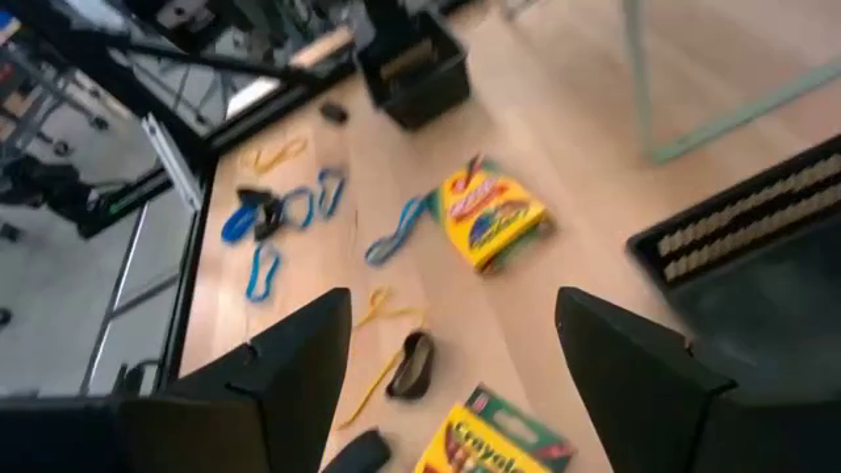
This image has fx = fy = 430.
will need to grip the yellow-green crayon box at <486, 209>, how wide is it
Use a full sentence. The physical width of the yellow-green crayon box at <486, 209> comes out to 7.4cm.
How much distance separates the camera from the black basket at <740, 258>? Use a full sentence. The camera is separated from the black basket at <740, 258> by 25.8cm.
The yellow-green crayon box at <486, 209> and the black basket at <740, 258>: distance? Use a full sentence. The Euclidean distance from the yellow-green crayon box at <486, 209> to the black basket at <740, 258> measures 17.5cm.
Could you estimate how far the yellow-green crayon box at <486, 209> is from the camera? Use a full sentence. The yellow-green crayon box at <486, 209> appears at a camera distance of 35.9cm.
